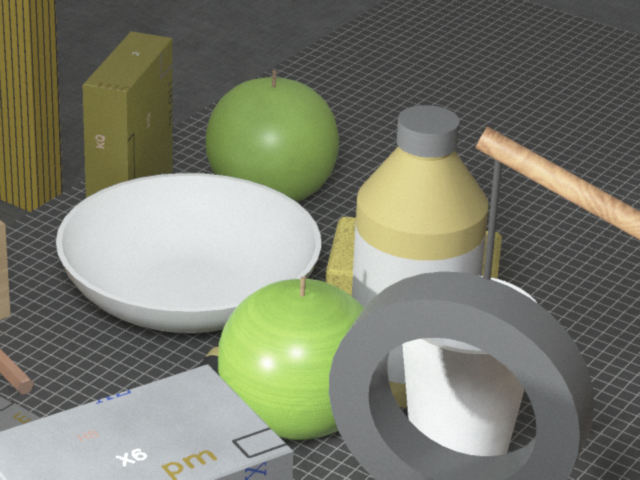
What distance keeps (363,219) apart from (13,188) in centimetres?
145.0

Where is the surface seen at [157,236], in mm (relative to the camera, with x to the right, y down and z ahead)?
(-93, -2, 1116)

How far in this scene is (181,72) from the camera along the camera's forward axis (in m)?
2.702

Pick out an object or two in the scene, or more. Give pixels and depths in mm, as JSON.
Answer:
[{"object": "box", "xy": [129, 113], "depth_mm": 1103}, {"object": "bowl", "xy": [184, 248], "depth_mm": 1115}]

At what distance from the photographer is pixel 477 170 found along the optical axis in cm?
121.6

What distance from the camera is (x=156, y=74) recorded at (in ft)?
3.729

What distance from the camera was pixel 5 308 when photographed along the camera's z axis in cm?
105.4

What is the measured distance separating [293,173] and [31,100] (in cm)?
119.3

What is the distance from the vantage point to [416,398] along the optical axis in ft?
3.078

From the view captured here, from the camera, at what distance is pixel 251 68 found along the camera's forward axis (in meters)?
2.720

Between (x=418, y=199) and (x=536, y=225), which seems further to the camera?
(x=536, y=225)

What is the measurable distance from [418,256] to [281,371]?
8.9cm

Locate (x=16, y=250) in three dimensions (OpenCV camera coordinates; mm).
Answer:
(-174, 6, 1116)

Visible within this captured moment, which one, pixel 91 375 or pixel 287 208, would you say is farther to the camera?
pixel 287 208

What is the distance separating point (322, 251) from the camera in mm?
1127

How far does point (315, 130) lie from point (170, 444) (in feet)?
1.469

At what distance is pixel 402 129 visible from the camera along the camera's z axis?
944 millimetres

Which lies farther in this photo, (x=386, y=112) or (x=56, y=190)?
(x=56, y=190)
